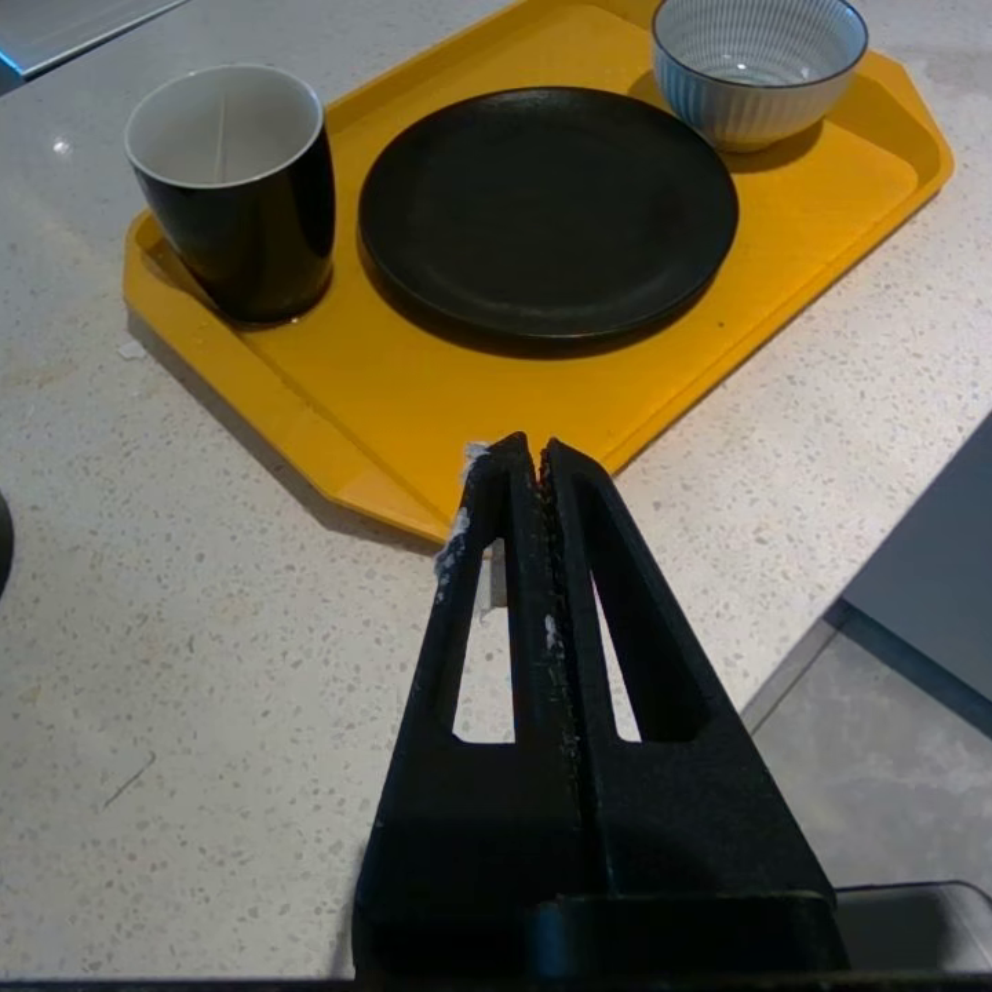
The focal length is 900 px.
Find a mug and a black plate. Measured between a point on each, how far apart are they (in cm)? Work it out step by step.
Mug: pixel (228, 139), depth ≈ 44.1 cm
Black plate: pixel (546, 197), depth ≈ 50.0 cm
Gap across the image ≈ 16.3 cm
Depth gap = 50.0 - 44.1 = 5.9 cm
Distance = sqrt(gap across the image^2 + depth gap^2) = sqrt(16.3^2 + 5.9^2) = 17.3 cm
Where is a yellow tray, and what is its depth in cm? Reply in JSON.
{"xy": [357, 390], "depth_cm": 44.0}
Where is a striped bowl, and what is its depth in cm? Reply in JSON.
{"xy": [755, 57], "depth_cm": 53.8}
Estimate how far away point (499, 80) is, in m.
0.580
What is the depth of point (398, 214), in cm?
49.0
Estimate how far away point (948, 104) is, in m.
0.549
